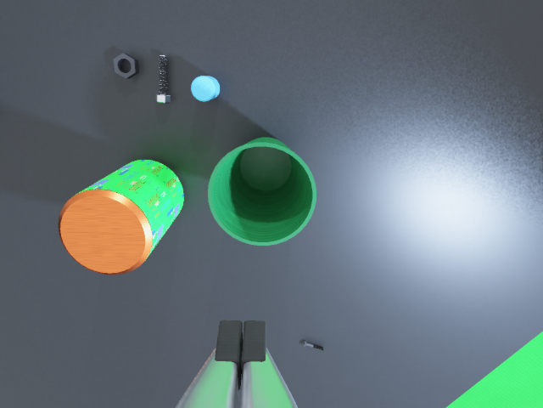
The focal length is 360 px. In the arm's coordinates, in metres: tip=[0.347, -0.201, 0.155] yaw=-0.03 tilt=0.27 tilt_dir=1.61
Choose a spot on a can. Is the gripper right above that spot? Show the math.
Can: at (121, 217)
Going straight down, the gripper lands at: (264, 172)
Offset right in the image ≈ -0.106 m
Offset up in the image ≈ -0.010 m
Image right, in the arm's axes = (cos(yaw), sin(yaw)) = (cos(-0.03), sin(-0.03)) = (1.000, -0.030)
Image up, in the arm's axes = (-sin(yaw), cos(yaw)) = (0.030, 1.000)
Move = offset right · image right + offset up · image up = -0.106 · (1.000, -0.030) + (-0.010) · (0.030, 1.000) = (-0.106, -0.007) m
Target = tip + move = (0.347, -0.201) + (-0.106, -0.007) = (0.241, -0.208) m
Length of the move = √((-0.106)² + (-0.007)²) = 0.106 m
Lined up (within 0.02 m)? 0.106 ≥ 0.02, so no
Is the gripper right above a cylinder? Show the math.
Cylinder: at (205, 88)
Going straight down, the gripper lands at: (264, 172)
Offset right in the image ≈ -0.052 m
Offset up in the image ≈ 0.081 m
Image right, in the arm's axes = (cos(yaw), sin(yaw)) = (cos(-0.03), sin(-0.03)) = (1.000, -0.030)
Image up, in the arm's axes = (-sin(yaw), cos(yaw)) = (0.030, 1.000)
Move = offset right · image right + offset up · image up = -0.052 · (1.000, -0.030) + 0.081 · (0.030, 1.000) = (-0.050, 0.083) m
Target = tip + move = (0.347, -0.201) + (-0.050, 0.083) = (0.297, -0.118) m
Length of the move = √((-0.050)² + 0.083²) = 0.097 m
Lined up (within 0.02 m)? 0.097 ≥ 0.02, so no
